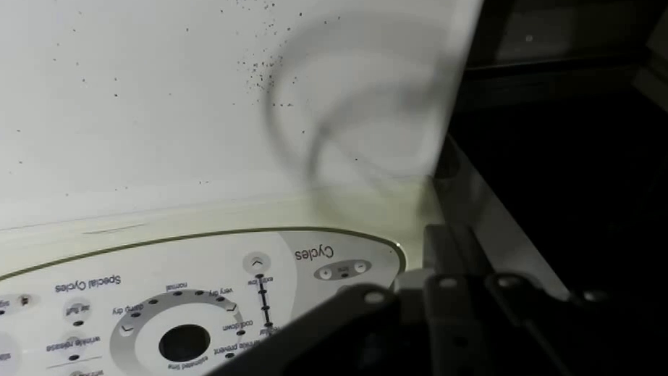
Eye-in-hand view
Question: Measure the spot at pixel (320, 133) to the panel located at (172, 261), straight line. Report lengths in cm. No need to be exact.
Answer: Approximately 15 centimetres

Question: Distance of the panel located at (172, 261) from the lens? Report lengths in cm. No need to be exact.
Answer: Approximately 40 centimetres

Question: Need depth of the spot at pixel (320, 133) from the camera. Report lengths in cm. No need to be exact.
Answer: Approximately 41 centimetres

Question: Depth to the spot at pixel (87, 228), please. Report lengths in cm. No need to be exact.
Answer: Approximately 40 centimetres

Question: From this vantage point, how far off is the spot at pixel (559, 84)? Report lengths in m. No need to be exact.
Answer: Approximately 1.51 metres

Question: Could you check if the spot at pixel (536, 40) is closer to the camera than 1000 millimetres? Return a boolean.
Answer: False

